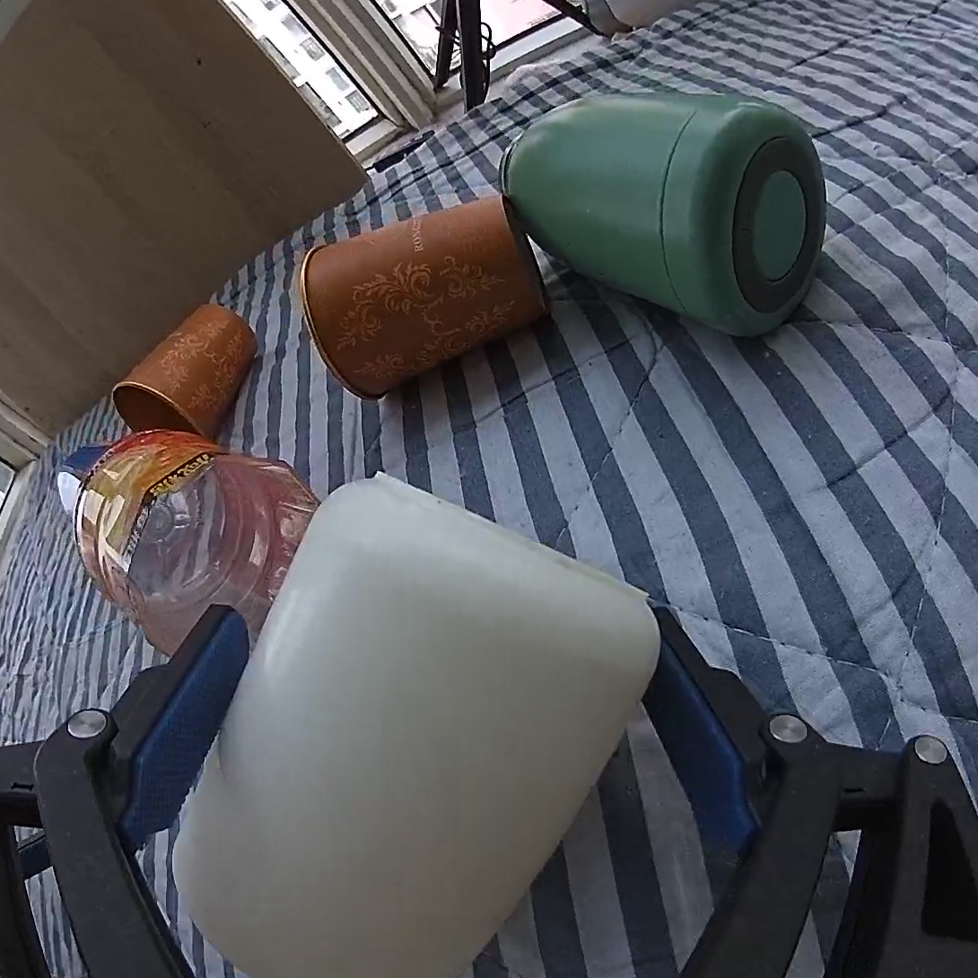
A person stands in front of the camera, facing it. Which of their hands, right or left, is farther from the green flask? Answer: Right
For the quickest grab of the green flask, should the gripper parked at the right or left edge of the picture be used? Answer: Right
